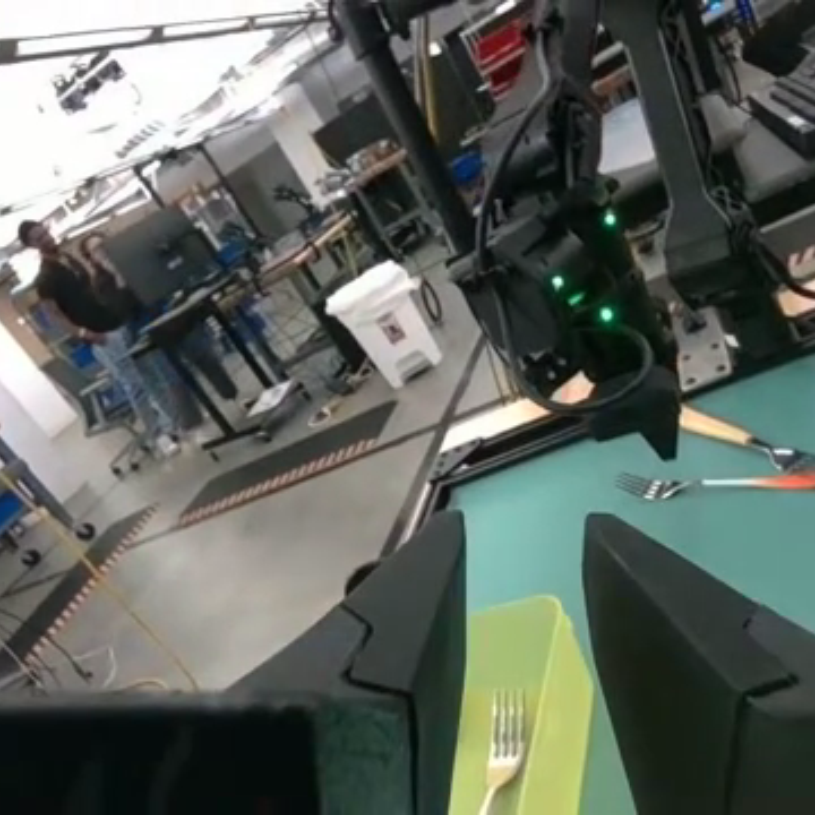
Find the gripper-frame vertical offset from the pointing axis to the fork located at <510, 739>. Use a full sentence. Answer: In end-effector coordinates, the vertical delta from the gripper's pointing axis to the fork located at <510, 739> is 30.3cm down.
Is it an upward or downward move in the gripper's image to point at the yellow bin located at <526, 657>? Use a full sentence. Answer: To point straight at the yellow bin located at <526, 657>, the robot's hand shifts in its camera picture down.
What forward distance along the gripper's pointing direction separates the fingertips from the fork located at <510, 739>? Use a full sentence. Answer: The fork located at <510, 739> lies ahead of the gripper tips, along the gripper axis, by 27.6cm.
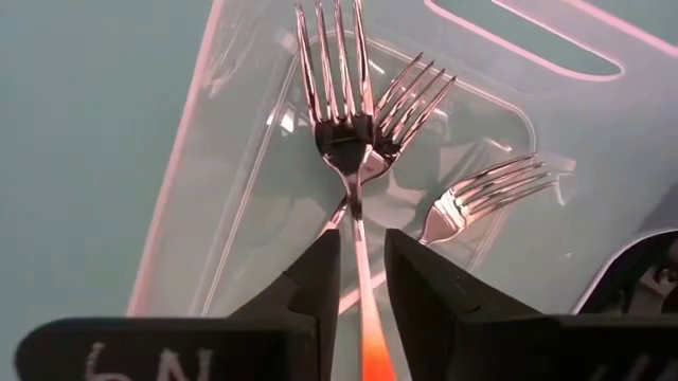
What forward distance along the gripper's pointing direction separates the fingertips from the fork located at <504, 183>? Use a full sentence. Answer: The fork located at <504, 183> lies ahead of the gripper tips, along the gripper axis, by 5.9cm.
